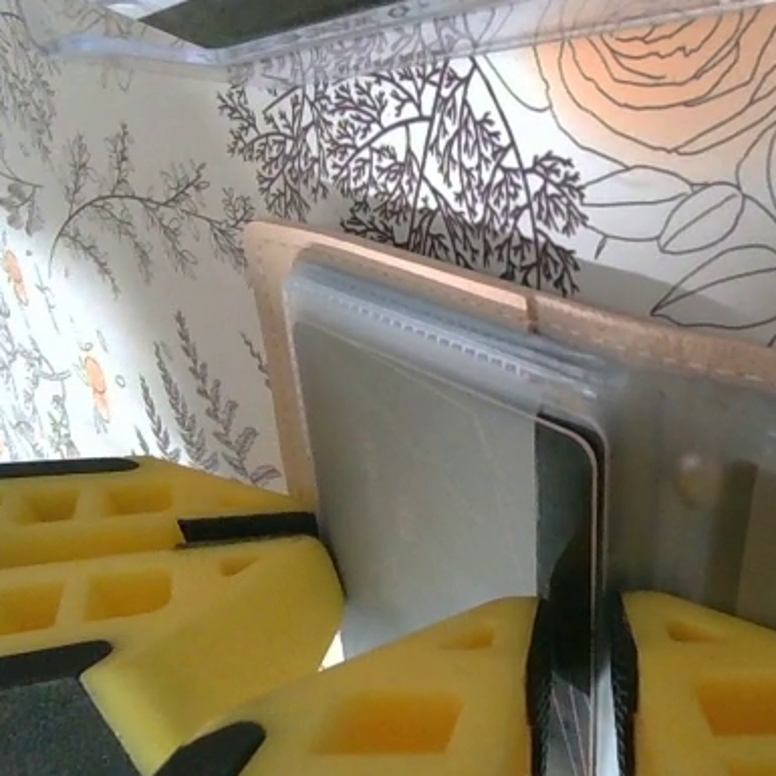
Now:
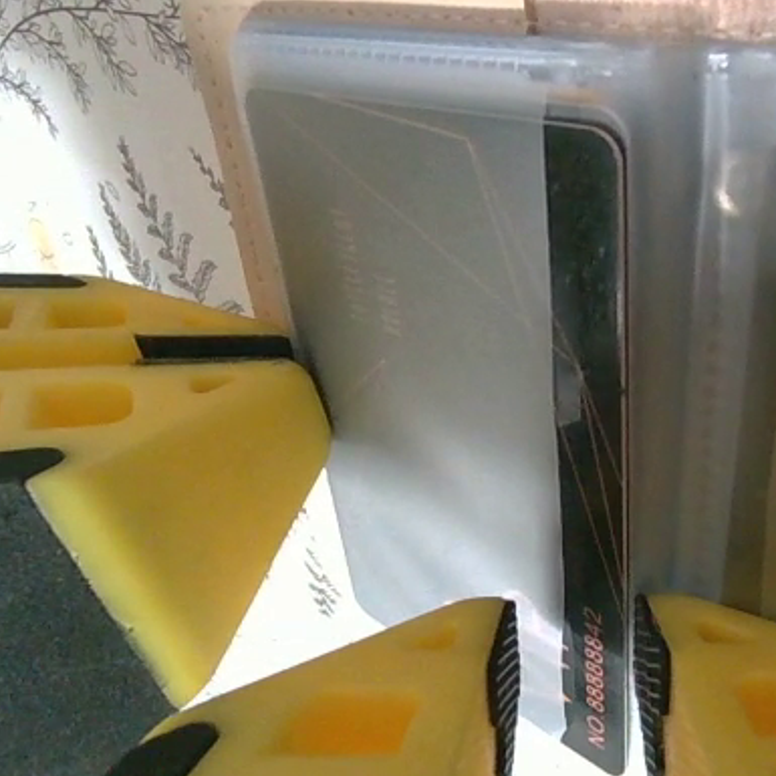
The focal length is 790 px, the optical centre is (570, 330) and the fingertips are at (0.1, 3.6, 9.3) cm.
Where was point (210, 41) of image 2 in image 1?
[266, 266]
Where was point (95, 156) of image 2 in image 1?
[153, 319]
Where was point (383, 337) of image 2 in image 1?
[397, 540]
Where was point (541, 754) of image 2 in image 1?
out of view
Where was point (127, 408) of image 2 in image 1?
[168, 594]
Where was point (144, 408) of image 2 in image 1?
[181, 593]
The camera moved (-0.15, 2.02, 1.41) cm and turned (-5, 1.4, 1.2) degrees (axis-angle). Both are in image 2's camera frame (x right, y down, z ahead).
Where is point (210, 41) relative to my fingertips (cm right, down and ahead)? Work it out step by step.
Match in image 1: (266, 266)
Lens distortion: small
Corrected for the turn = (266, 266) rotated by (5, -1.4, -1.2) degrees = (238, 202)
Parallax in y = 202 - 41 = 161 px
Pixels from centre = 202 - 330 = -128 px
Depth = (focal length * move down - pixels from centre * move ahead) / parallax = (790 * 2.02 - (-128) * 1.41) / 161 = (1595.8 - (-180.48)) / 161 = 1776.28 / 161 = 11.0 cm
Right of the camera = (x - centre x) * depth / focal length = (210 - 570) * 11.0 / 790 = -5.0 cm
Down from the camera = (y - centre y) * depth / focal length = (41 - 330) * 11.0 / 790 = -4.0 cm
From the fingertips = (right, down, depth) - fingertips = (-5.0, -4.0, 11.0) - (0.1, 3.6, 9.3) = (-5.1, -7.6, 1.7) cm
If I closed now, would that point be between the fingertips? no
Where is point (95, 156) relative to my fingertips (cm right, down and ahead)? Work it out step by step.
Match in image 1: (153, 319)
Lens distortion: small
Corrected for the turn = (153, 319) rotated by (5, -1.4, -1.2) degrees = (125, 258)
Parallax in y = 258 - 156 = 102 px
Pixels from centre = 258 - 330 = -72 px
Depth = (focal length * move down - pixels from centre * move ahead) / parallax = (790 * 2.02 - (-72) * 1.41) / 102 = (1595.8 - (-101.52)) / 102 = 1697.32 / 102 = 16.6 cm
Right of the camera: about -10.1 cm
Down from the camera: about -3.7 cm
From the fingertips = (right, down, depth) - fingertips = (-10.1, -3.7, 16.6) - (0.1, 3.6, 9.3) = (-10.2, -7.3, 7.3) cm
If I closed now, would that point be between the fingertips? no
